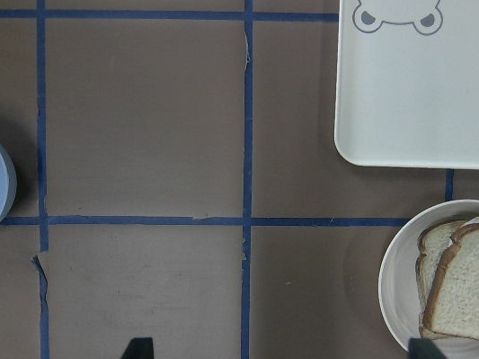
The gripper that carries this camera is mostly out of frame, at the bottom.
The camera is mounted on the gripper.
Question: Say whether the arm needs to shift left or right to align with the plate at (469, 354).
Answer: right

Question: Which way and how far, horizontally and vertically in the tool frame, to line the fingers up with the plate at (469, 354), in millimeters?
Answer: 252mm to the right; 165mm down

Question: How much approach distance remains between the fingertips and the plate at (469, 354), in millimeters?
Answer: around 319mm

